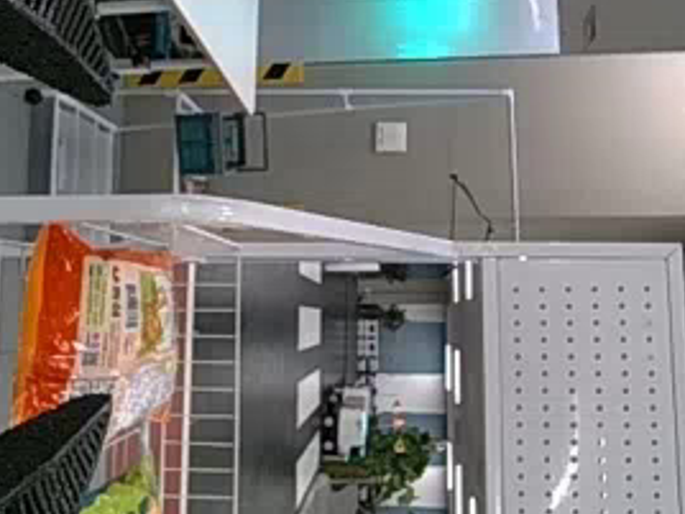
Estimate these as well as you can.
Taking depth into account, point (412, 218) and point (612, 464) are 69 inches apart.
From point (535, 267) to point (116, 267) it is 15 inches.
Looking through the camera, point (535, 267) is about 21 inches away.
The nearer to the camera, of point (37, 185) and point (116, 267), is point (116, 267).
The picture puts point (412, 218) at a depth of 88 inches.
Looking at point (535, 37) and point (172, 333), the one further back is point (535, 37).
